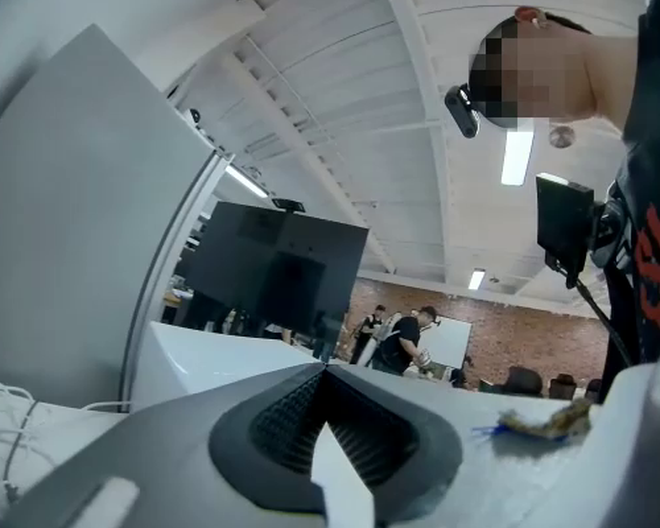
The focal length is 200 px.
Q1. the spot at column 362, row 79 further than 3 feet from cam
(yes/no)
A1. yes

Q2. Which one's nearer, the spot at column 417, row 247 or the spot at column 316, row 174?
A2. the spot at column 316, row 174

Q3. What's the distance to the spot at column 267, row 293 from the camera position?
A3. 3.8 feet

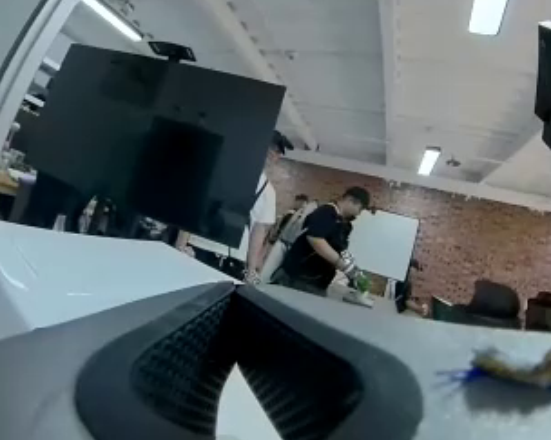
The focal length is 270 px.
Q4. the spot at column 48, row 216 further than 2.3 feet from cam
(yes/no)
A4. yes

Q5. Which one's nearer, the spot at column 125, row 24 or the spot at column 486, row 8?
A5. the spot at column 486, row 8

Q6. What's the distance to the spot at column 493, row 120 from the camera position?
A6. 8.3 feet

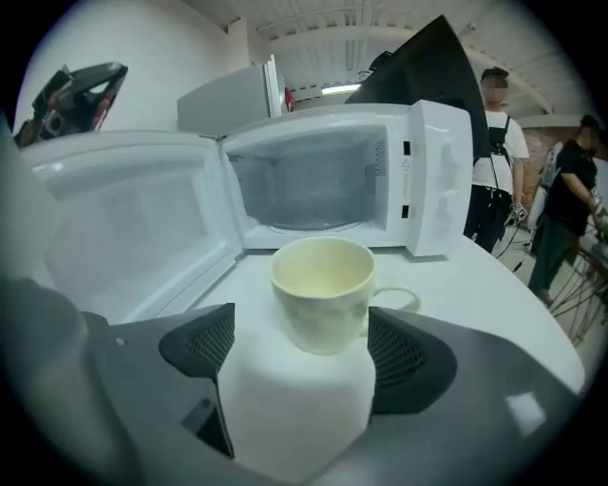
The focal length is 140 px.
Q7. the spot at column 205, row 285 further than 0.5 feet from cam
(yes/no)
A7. yes

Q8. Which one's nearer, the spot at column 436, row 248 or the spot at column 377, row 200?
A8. the spot at column 436, row 248

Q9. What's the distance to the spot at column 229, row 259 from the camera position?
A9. 0.8 feet

